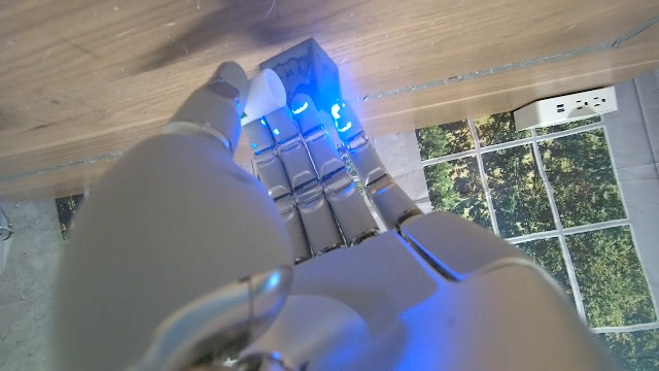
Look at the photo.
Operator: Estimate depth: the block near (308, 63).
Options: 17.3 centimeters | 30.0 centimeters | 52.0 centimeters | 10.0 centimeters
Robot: 17.3 centimeters
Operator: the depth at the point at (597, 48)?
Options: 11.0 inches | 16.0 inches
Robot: 11.0 inches
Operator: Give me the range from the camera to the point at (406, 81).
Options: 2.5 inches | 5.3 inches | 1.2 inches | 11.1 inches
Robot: 11.1 inches
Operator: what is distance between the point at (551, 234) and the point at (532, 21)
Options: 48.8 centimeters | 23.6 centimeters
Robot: 48.8 centimeters
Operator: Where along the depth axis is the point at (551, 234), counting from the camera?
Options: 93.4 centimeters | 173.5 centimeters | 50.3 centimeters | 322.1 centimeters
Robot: 50.3 centimeters
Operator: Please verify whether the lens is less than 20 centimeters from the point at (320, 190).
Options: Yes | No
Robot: Yes
